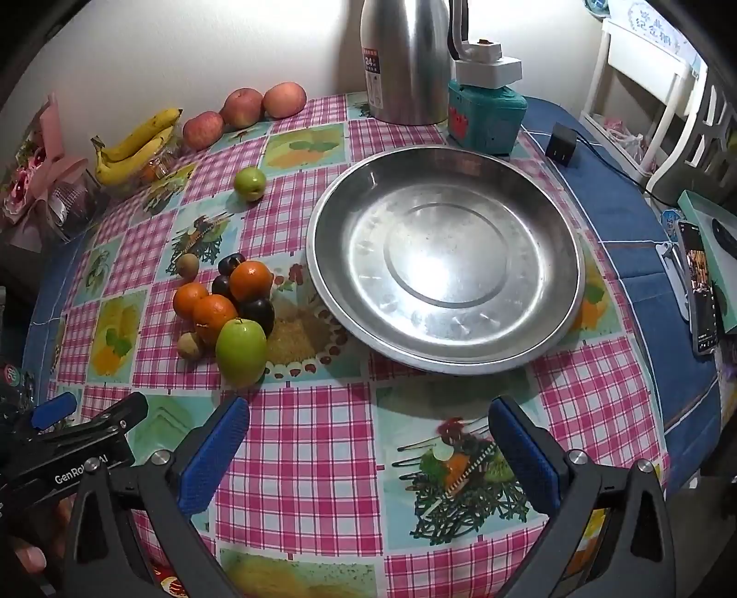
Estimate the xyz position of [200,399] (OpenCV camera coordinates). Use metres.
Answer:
(-0.141, 0.070, 0.202)

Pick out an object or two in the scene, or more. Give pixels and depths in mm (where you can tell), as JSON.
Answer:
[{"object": "table", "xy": [323, 460], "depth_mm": 170}, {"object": "flask", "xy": [406, 60]}, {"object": "steel dish", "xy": [445, 258], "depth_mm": 233}]

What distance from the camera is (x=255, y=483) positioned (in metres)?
0.164

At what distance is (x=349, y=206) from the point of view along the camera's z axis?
0.248 metres

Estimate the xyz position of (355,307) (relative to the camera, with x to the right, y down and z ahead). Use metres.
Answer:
(-0.008, -0.006, 0.209)

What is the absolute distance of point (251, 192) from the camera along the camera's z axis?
0.881ft

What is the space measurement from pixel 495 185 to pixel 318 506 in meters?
0.321

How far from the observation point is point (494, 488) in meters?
0.145

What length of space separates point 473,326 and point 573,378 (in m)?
0.095

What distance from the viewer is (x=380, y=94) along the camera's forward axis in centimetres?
30.0

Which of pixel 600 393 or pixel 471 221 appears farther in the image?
pixel 471 221

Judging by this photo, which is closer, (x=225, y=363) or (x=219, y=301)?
(x=225, y=363)

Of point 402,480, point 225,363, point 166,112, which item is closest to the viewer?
point 402,480

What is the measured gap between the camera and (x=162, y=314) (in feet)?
0.796

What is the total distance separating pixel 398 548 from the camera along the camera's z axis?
0.133 meters

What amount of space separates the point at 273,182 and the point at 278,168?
0.026m

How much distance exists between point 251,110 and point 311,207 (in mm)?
290

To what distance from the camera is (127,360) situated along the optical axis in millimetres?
224
